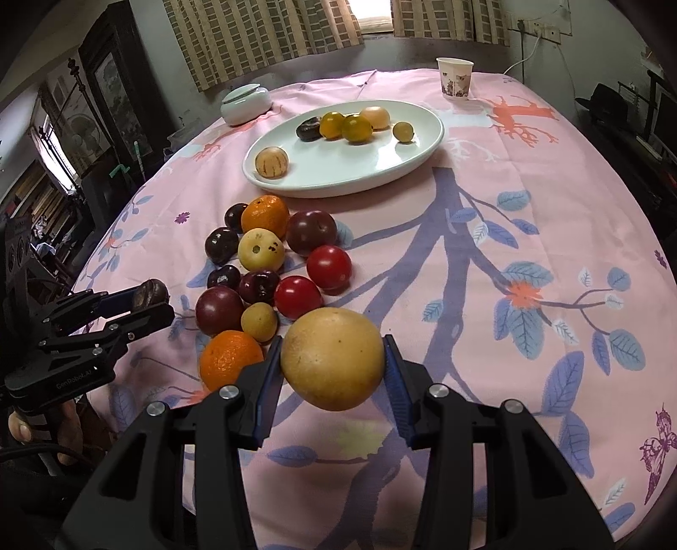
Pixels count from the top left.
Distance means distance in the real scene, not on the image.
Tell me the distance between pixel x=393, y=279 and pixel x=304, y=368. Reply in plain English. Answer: Somewhere around 108 millimetres.
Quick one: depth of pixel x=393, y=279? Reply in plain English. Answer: I'd estimate 186 millimetres.
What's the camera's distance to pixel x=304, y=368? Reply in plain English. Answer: The depth is 98 millimetres.
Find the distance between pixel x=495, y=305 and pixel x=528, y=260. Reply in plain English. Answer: Roughly 54 millimetres.
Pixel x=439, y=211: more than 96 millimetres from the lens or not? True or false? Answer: true
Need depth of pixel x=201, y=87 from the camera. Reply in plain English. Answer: Around 1024 millimetres.
